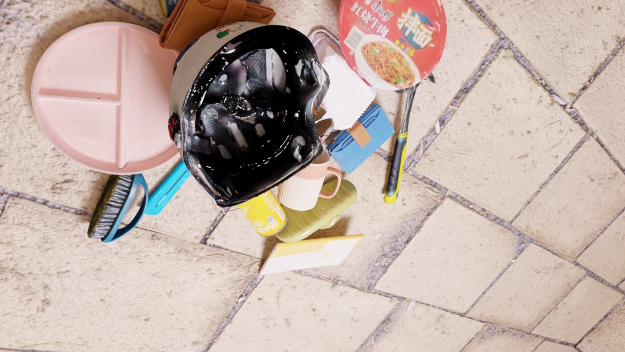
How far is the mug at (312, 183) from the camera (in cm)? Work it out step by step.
Edge pixels: (285, 206), (335, 168)
Physical span ≈ 12.0 cm
Apparent span = √((335 − 285)² + (206 − 168)²) = 63 px
Focal length ≈ 450 px
Depth = focal length × physical span / apparent span = 450 × 12.0 / 63 = 85.7 cm
